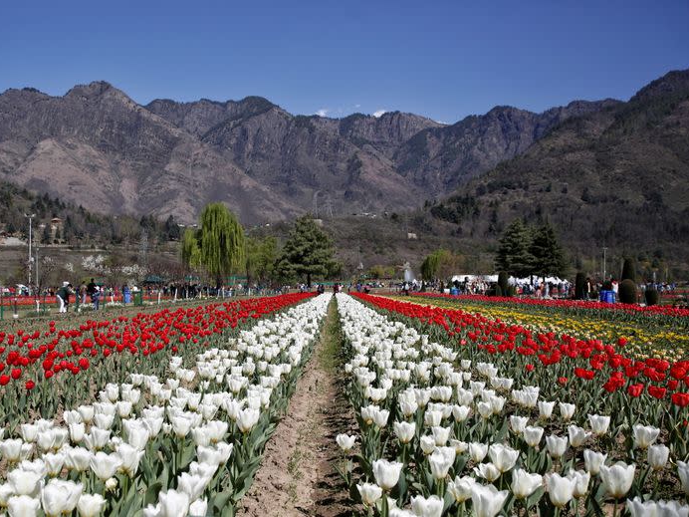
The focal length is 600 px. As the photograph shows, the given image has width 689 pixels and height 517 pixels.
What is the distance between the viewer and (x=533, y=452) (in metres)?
4.33

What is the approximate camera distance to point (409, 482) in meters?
4.22

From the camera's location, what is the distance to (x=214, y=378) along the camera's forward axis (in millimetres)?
7160

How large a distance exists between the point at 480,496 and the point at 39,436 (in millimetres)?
2715

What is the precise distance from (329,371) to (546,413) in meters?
7.01

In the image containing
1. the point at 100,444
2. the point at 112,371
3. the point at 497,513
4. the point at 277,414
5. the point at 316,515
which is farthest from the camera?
the point at 112,371

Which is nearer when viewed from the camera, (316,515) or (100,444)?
(100,444)

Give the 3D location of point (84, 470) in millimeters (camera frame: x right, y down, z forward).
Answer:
(-1517, 1237, 3478)

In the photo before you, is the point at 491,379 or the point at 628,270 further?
the point at 628,270

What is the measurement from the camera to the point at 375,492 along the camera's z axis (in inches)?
124

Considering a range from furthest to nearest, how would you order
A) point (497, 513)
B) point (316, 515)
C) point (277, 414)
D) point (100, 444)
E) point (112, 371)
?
1. point (112, 371)
2. point (277, 414)
3. point (316, 515)
4. point (100, 444)
5. point (497, 513)

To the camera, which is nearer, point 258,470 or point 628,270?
point 258,470

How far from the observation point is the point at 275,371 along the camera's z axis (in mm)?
7067

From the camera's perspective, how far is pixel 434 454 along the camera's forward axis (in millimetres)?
3519

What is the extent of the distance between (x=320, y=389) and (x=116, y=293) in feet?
156

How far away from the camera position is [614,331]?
14.5 metres

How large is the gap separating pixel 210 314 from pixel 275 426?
9.33 m

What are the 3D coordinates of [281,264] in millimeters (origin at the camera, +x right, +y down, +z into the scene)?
(-6910, 663, 65715)

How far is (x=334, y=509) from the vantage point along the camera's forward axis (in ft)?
16.5

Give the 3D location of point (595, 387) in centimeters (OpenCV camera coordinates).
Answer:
(282, 144, 686)

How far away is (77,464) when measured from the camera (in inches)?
130

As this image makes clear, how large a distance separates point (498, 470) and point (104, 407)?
2.81 m

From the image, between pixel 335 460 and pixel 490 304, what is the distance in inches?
970
